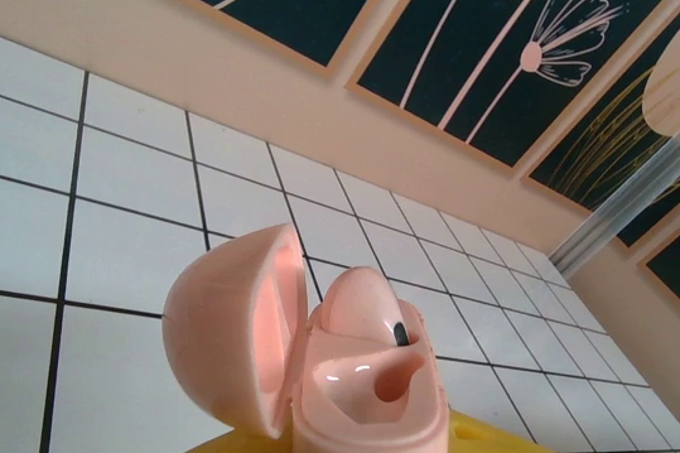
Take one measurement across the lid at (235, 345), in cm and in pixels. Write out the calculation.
Actual size: about 2.9 cm
Edges: (235, 239), (235, 427)
Size in pixels = 427 - 239 = 188 px
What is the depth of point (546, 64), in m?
0.65
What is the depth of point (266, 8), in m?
0.50
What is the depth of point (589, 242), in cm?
92.1
